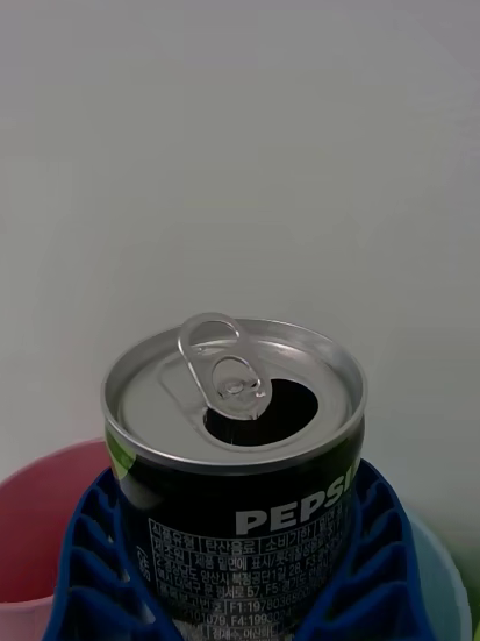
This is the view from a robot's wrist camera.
Tell me the distance from the viewpoint to the spot at pixel 178,249. Tell me briefly.
Answer: Around 12.4in.
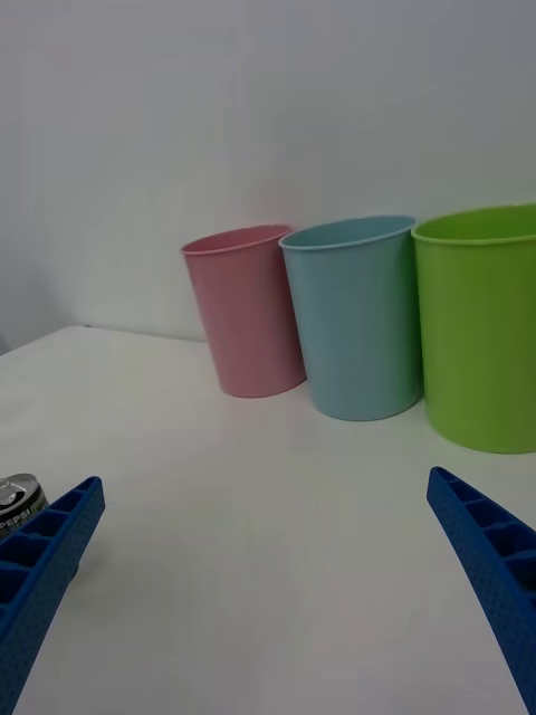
Tell me the distance from the viewpoint to the spot at pixel 17,29. Tell me briefly.
Answer: Around 31.7in.
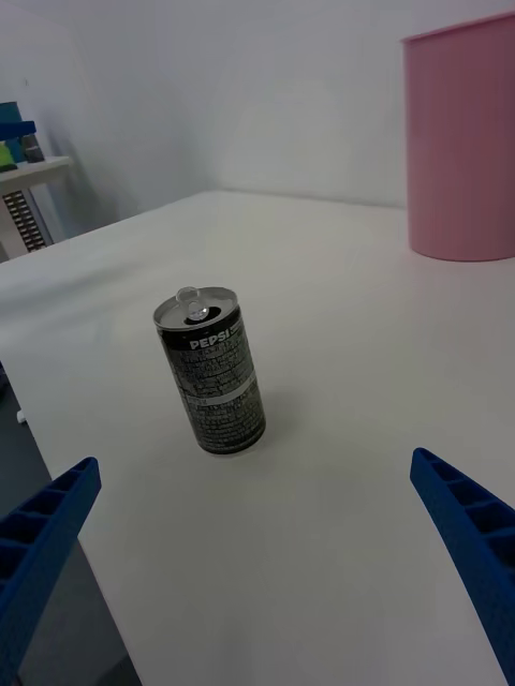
Tell me the distance from the viewpoint to the spot at pixel 365,229. Tell me briefly.
Answer: Around 24.5in.
